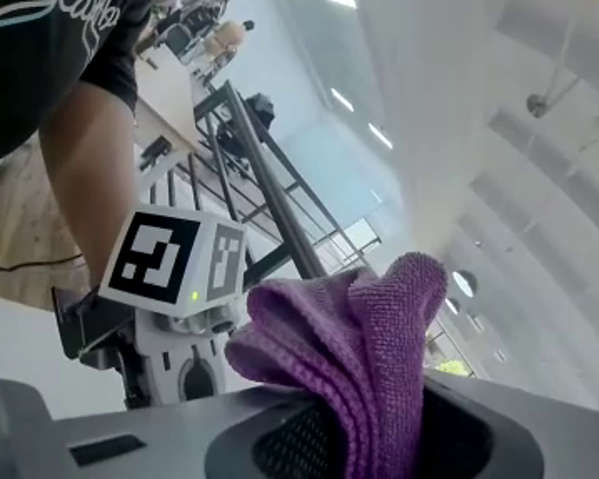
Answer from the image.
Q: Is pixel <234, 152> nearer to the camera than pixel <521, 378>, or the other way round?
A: Pixel <234, 152>.
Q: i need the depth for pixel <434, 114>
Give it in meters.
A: 2.95m.
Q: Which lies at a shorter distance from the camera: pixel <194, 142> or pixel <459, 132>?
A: Pixel <194, 142>.
